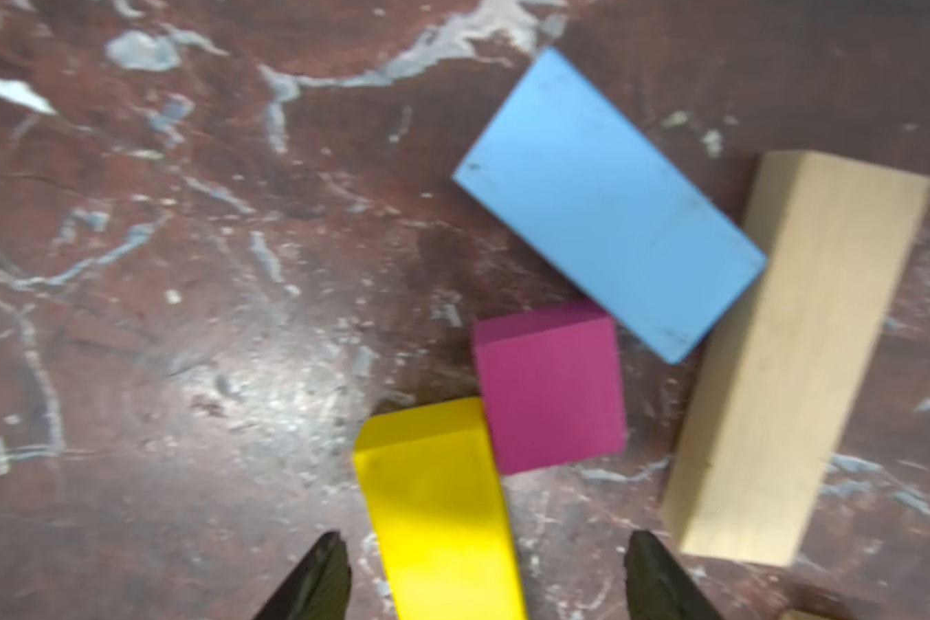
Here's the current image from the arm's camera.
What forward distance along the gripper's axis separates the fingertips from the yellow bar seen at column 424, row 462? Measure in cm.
1.3 cm
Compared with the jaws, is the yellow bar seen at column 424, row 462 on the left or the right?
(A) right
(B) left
B
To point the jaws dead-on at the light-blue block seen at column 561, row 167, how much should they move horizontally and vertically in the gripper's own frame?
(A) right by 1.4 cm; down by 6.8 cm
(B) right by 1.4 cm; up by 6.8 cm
B
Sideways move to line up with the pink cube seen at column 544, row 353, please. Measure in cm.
right by 1.2 cm
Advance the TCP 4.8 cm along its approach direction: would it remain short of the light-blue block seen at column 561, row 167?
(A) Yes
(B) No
B
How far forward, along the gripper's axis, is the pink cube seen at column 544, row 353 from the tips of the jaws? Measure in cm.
2.0 cm
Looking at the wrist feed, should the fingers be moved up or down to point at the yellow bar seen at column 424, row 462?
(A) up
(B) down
A
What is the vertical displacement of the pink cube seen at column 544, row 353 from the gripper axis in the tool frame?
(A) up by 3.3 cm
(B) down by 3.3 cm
A
